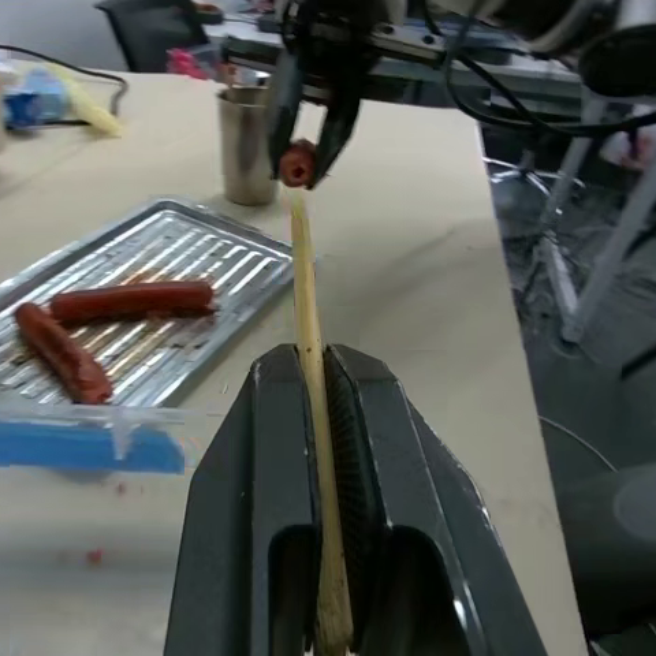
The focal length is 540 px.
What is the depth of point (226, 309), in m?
0.323
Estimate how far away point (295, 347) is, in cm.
9.4
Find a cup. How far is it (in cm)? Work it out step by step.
Pixel: (249, 185)
Edges: (242, 87), (252, 205)
Size in the image = sqrt((252 - 242)**2 + (205 - 87)**2) = 118 px
Real size ~ 9.8 cm
Depth = focal length * real size / size in the image = 540 * 9.8 / 118 = 44.8 cm
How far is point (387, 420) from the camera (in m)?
0.071
